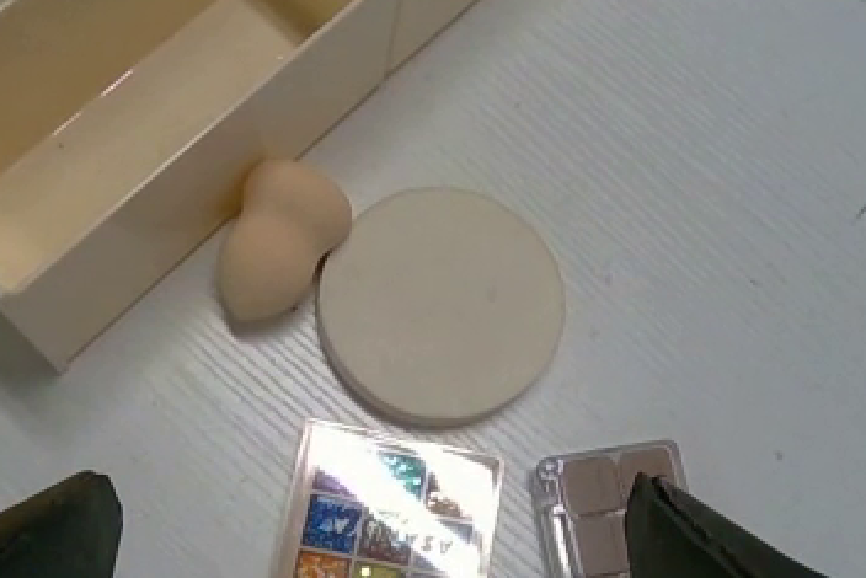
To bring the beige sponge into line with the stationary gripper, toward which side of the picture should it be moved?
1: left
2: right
2
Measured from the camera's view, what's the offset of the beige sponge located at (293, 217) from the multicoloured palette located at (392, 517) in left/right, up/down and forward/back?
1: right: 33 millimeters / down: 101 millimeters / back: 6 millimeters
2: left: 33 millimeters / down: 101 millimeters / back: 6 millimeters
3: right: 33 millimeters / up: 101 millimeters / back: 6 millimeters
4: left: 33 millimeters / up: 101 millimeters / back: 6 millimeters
4
